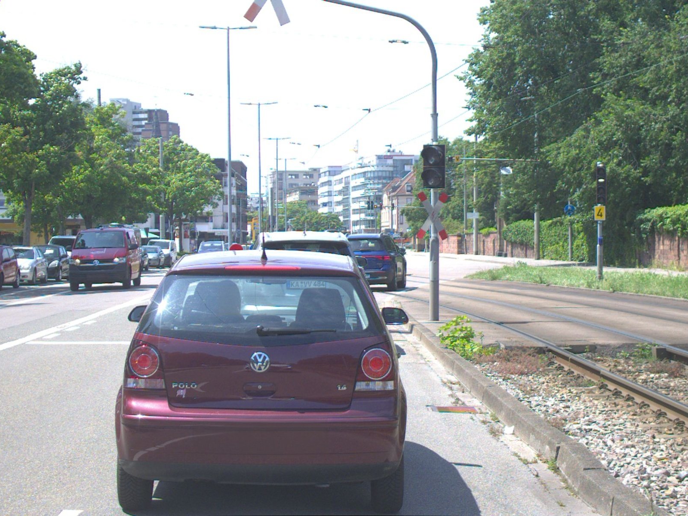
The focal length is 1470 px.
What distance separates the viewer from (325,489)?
757 centimetres

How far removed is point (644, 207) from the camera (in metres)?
63.5

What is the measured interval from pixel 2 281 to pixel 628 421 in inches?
1473

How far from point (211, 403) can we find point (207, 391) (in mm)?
77

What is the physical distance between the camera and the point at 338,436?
24.7 feet

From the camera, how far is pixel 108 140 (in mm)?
76780

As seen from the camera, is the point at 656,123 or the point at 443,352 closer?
the point at 443,352

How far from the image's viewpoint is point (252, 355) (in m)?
7.52

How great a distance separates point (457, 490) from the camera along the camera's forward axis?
940 cm

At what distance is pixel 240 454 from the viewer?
7.53m

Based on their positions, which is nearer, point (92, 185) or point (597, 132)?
point (597, 132)

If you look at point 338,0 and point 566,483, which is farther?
point 338,0

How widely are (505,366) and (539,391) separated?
11.0 feet

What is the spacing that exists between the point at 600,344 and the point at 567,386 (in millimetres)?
3635

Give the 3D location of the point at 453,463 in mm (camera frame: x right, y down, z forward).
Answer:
(770, 1439, 10393)

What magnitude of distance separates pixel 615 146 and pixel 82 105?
24.0 meters

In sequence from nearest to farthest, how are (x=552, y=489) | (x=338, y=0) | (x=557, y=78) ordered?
(x=552, y=489) < (x=338, y=0) < (x=557, y=78)

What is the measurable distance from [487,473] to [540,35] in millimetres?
57812

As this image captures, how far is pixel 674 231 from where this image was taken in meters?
60.4

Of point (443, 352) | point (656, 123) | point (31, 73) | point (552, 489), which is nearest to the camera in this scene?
point (552, 489)

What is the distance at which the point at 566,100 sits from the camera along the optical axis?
231 feet

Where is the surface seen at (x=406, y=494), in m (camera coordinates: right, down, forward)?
(0.33, 1.25, 7.82)

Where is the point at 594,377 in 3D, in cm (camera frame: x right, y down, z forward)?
(270, 128, 1594)
